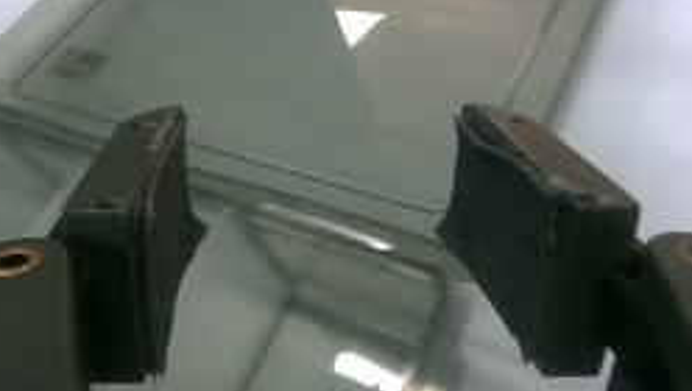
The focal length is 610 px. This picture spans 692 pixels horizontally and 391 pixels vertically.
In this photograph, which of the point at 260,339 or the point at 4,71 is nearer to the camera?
the point at 260,339

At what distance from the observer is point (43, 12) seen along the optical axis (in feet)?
0.914

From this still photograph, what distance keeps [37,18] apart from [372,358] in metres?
0.240

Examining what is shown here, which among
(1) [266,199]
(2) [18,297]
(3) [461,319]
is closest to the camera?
(2) [18,297]

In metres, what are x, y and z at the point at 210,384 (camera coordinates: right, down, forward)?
(-0.034, 0.047, 0.151)

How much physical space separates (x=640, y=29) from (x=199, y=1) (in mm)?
162

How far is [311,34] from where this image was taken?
0.214m

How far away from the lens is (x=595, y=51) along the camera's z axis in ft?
0.573

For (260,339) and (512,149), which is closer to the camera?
(512,149)

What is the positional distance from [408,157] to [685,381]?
11.7 cm

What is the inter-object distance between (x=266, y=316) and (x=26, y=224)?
0.298ft

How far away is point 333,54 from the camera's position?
0.671 feet

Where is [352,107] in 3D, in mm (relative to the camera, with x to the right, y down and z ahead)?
(2, -27, 189)

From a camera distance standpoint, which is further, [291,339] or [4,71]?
[4,71]

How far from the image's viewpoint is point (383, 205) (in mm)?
167

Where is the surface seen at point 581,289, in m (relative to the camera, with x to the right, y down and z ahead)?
(0.028, 0.011, 0.077)

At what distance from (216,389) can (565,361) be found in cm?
9.6

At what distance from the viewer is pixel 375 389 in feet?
0.466

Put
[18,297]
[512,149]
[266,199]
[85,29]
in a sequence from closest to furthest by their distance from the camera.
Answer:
1. [18,297]
2. [512,149]
3. [266,199]
4. [85,29]

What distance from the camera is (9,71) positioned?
0.260 m

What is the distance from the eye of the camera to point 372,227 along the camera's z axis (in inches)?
6.46

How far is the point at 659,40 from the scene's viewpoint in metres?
0.171
